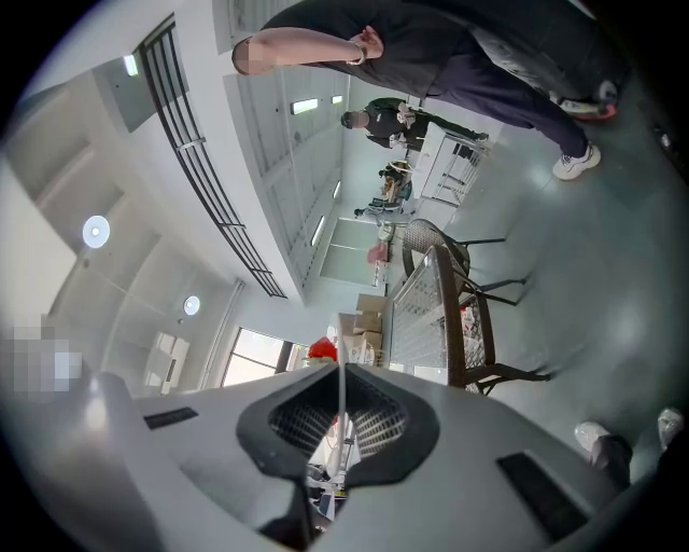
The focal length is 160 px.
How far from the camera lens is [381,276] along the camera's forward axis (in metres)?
4.861

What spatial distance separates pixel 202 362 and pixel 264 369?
162.0cm

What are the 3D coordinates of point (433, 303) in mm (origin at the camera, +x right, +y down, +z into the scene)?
(330, 83, 568)

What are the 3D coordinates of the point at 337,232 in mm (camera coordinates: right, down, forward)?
(-289, -1746, 5647)

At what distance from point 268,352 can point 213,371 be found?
1.607 meters

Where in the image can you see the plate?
(341, 410)

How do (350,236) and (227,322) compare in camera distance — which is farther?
(350,236)

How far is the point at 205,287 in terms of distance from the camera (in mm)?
3595

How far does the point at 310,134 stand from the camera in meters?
2.735

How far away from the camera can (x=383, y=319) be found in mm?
3843

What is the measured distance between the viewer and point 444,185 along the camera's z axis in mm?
1595

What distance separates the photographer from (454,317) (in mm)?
438

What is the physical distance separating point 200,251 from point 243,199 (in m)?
2.481

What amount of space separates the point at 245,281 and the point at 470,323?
4.926 metres

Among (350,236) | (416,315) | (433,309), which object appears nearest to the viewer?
(433,309)

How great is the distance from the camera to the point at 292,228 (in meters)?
3.228

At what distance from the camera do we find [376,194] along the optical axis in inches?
219.27

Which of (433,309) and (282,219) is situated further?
(282,219)
